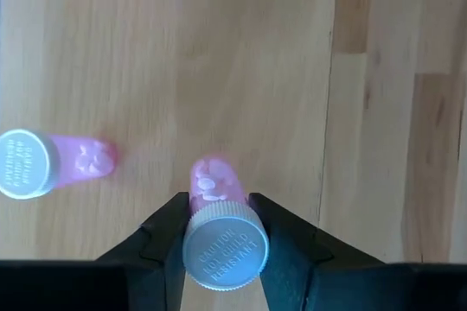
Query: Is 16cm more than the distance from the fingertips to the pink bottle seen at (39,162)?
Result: yes
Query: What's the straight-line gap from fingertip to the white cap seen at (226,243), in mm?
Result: 32
